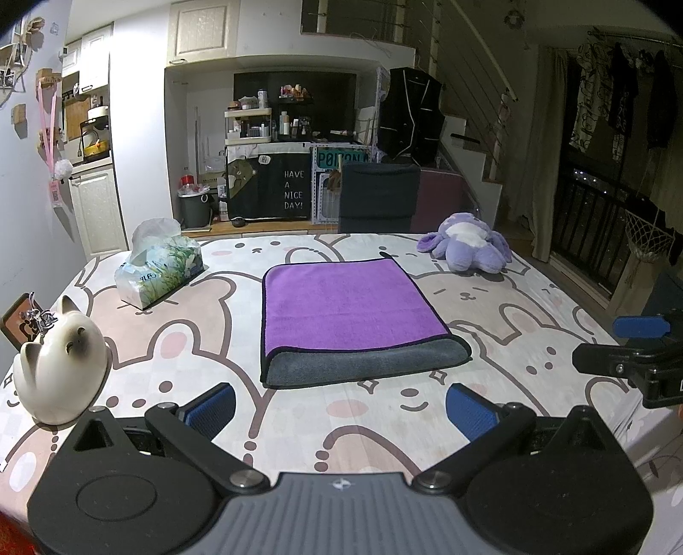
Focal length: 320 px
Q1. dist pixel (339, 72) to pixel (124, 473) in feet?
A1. The distance is about 9.1 ft.

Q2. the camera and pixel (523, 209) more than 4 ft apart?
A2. yes

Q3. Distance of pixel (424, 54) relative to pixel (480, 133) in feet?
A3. Best guess: 2.6 ft.

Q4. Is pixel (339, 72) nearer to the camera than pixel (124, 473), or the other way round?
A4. Pixel (124, 473) is closest.

